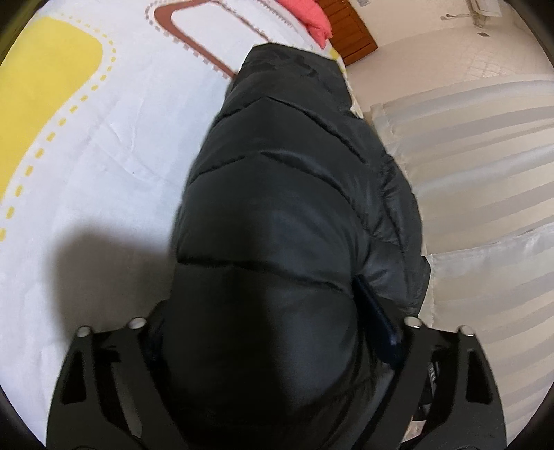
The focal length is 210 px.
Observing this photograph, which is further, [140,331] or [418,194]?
[418,194]

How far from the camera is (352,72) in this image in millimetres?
1137

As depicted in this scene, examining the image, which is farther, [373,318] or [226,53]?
[226,53]

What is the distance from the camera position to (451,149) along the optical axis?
562 mm

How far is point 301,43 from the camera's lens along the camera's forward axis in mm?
452

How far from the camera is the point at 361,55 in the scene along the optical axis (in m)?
1.097

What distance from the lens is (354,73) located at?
3.667 feet

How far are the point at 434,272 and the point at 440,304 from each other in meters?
0.095

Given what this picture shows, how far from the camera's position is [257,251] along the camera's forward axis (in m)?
0.077

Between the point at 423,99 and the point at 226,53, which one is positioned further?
the point at 423,99

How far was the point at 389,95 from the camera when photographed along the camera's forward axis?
0.864m

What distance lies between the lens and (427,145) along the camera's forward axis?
64.2 centimetres

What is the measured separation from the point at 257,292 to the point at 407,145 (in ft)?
2.980

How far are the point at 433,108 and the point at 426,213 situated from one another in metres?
0.493

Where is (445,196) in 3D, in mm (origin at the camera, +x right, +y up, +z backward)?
(575, 94, -551)

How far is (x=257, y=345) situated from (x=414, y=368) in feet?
0.169

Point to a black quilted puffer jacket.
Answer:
(277, 194)

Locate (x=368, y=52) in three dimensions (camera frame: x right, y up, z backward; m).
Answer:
(0.670, 1.254, -1.063)
